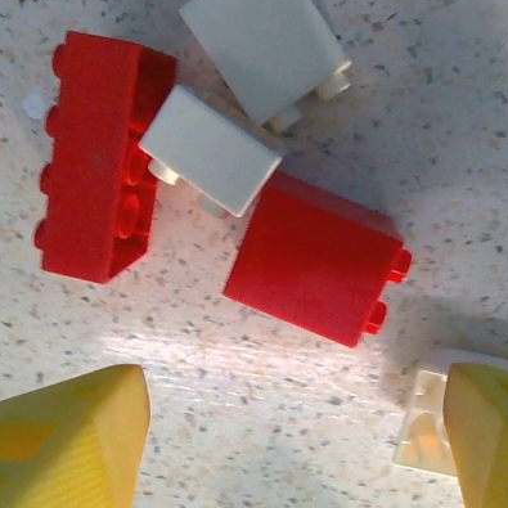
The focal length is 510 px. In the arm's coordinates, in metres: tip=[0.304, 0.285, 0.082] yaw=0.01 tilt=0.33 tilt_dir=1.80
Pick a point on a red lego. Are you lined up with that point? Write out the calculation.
Red lego: pixel (116, 82)
Spot straight below the gripper: (306, 318)
Error right in the image ≈ -0.046 m
Error up in the image ≈ 0.060 m
Image right, in the arm's axes = (cos(yaw), sin(yaw)) = (cos(0.01), sin(0.01)) = (1.000, 0.010)
Image up, in the arm's axes = (-sin(yaw), cos(yaw)) = (-0.010, 1.000)
Move = error right × image right + error up × image up = -0.046 × (1.000, 0.010) + 0.060 × (-0.010, 1.000) = (-0.047, 0.060) m
Target = tip + move = (0.304, 0.285) + (-0.047, 0.060) = (0.257, 0.345) m
Distance to move = √((-0.047)² + 0.060²) = 0.076 m
Lined up (within 0.02 m)? 0.076 ≥ 0.02, so no
